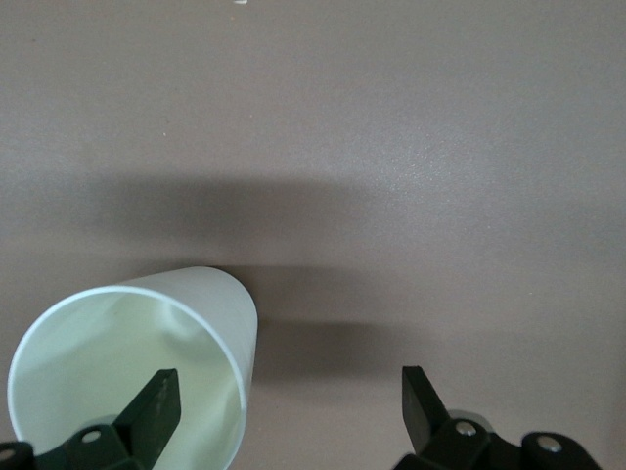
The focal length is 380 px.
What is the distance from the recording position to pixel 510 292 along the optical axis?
0.191 meters

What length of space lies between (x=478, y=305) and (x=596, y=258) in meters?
0.062

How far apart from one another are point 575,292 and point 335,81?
160 mm

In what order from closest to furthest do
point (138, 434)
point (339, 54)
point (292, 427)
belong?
point (138, 434)
point (339, 54)
point (292, 427)

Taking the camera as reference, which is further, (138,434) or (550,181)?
(550,181)

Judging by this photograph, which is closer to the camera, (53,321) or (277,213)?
(53,321)

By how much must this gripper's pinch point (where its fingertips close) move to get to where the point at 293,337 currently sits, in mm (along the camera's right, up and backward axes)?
(0, 8, -32)

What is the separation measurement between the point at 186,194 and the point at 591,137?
200mm

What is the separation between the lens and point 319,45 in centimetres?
18.0

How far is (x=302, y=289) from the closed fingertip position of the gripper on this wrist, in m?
0.044

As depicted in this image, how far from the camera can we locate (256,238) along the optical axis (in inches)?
7.51

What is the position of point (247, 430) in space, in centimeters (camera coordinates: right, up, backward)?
(-3.6, -10.4, -20.3)

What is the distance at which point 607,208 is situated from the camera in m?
0.185

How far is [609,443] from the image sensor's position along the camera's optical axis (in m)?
0.198

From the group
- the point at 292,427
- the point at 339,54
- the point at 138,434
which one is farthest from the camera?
the point at 292,427

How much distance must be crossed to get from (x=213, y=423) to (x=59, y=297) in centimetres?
11.3

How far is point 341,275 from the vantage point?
0.192 meters

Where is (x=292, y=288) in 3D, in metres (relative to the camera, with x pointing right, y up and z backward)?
(-0.011, -0.026, -0.193)

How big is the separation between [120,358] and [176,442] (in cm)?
4.6

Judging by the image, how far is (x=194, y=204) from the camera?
190 mm

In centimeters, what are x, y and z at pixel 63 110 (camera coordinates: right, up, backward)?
(-12.5, 6.3, -18.6)

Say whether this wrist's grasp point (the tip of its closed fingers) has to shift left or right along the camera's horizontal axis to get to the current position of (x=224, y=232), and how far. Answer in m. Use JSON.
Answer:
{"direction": "left", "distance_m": 0.035}

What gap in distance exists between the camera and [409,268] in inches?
7.50

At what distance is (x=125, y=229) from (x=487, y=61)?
19.6cm

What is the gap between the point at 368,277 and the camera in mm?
192

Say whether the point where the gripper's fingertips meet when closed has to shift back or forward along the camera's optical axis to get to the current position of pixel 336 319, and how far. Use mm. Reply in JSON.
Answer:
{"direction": "forward", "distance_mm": 31}
